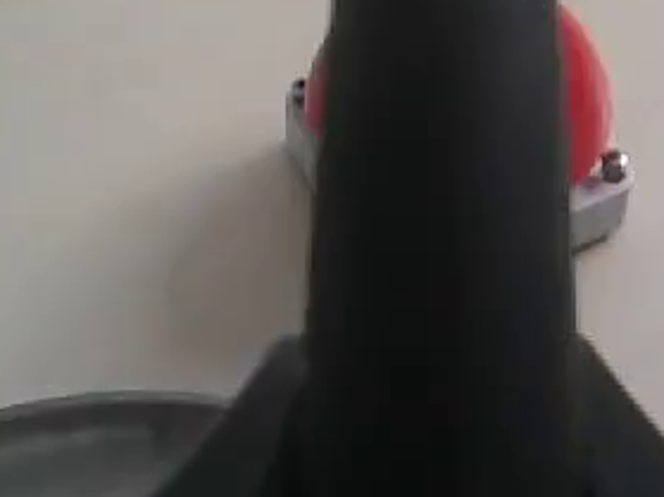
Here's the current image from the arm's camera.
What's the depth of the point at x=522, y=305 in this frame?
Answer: The estimated depth of the point at x=522, y=305 from the camera is 86 mm.
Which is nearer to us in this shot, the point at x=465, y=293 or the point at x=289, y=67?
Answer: Looking at the point at x=465, y=293 and the point at x=289, y=67, what sits nearer the lens is the point at x=465, y=293.
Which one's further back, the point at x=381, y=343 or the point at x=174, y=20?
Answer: Of the two, the point at x=381, y=343 and the point at x=174, y=20, the farther is the point at x=174, y=20.
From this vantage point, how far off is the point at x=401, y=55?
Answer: The distance between the lens and the point at x=401, y=55 is 89 mm.
